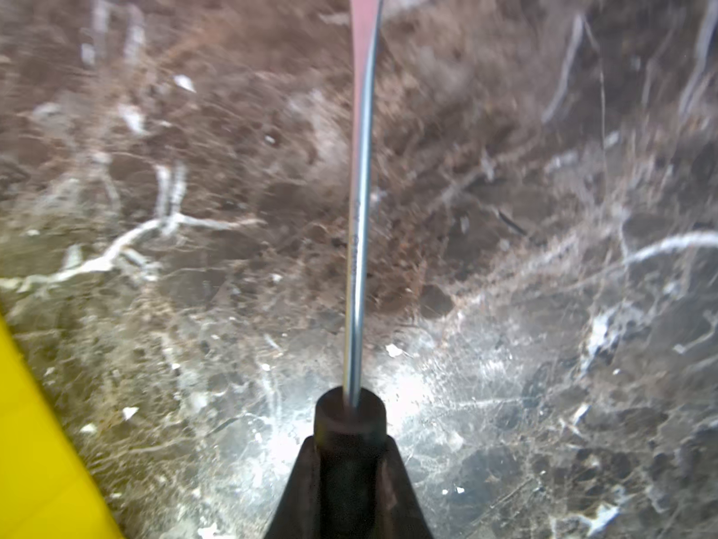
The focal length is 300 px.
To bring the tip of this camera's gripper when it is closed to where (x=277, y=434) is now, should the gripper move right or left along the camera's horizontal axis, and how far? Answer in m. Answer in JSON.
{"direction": "left", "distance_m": 0.038}

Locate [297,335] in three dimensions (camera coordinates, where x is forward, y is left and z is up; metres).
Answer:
(0.151, 0.032, -0.031)

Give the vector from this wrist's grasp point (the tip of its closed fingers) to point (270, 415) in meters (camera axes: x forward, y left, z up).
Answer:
(0.063, 0.041, -0.020)

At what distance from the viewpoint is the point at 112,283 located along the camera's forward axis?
0.150m

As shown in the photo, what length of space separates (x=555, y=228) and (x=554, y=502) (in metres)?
0.130

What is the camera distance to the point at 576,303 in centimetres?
14.7

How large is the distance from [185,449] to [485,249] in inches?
7.25

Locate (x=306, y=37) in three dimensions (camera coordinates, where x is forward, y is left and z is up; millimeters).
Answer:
(136, 24, 97)

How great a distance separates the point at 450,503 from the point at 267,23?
237 mm

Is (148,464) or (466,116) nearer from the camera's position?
(466,116)

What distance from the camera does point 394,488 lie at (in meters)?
0.062

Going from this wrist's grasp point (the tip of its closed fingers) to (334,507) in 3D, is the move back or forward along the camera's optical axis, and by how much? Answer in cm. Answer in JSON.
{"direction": "back", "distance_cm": 2.7}

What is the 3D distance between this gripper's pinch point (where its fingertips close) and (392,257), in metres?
0.081

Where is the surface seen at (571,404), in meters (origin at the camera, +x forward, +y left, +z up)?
(0.152, -0.103, -0.062)

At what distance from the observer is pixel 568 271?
0.145 metres

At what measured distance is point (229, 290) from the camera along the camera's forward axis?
0.149 meters

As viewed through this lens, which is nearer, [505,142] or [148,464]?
[505,142]

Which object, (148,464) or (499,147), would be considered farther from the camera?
(148,464)

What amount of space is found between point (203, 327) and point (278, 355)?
0.041 metres

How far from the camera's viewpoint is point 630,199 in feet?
0.463

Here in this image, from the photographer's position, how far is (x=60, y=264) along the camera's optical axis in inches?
5.90

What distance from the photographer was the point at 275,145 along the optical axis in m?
0.141

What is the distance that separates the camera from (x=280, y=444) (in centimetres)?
15.7

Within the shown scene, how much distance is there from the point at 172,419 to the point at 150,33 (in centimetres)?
18.0

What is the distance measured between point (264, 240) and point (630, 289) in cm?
17.2
